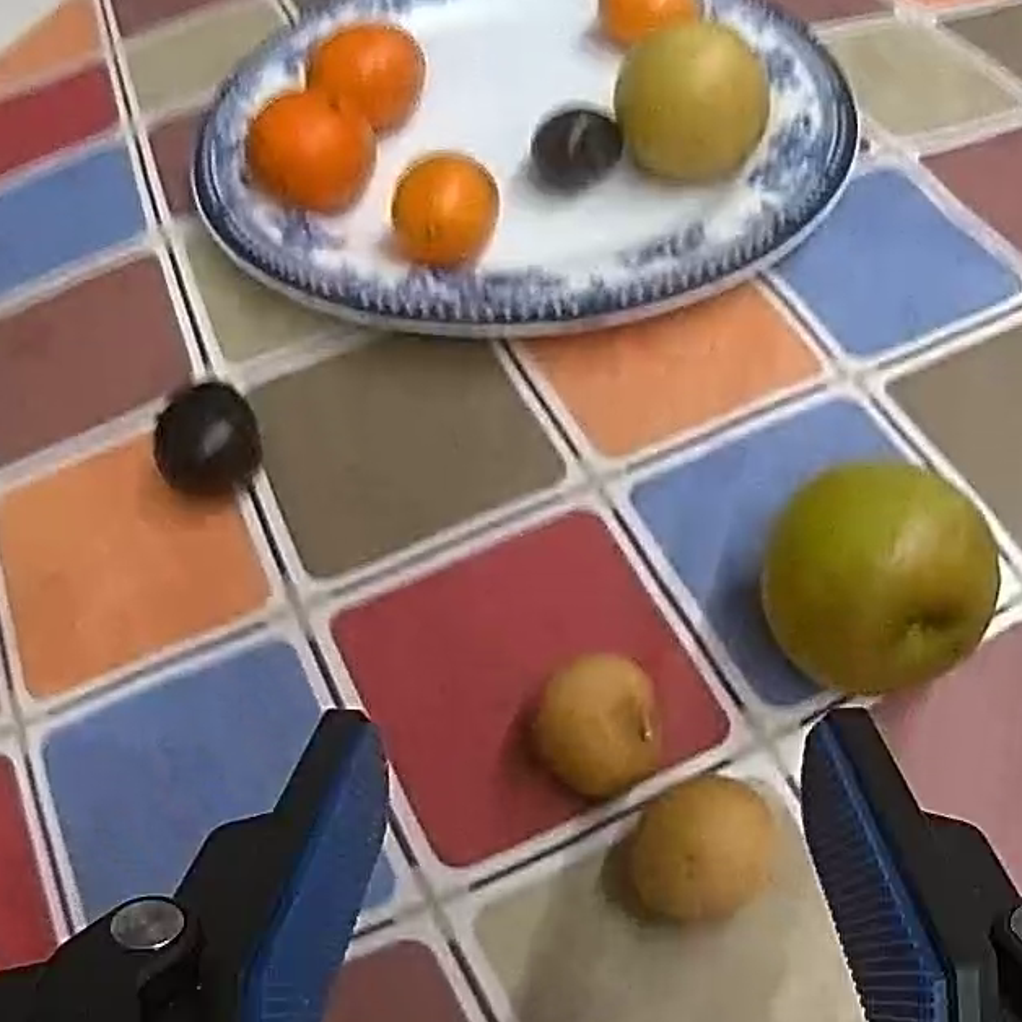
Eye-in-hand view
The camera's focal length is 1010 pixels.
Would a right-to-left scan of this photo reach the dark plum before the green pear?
no
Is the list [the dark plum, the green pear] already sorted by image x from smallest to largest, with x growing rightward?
yes
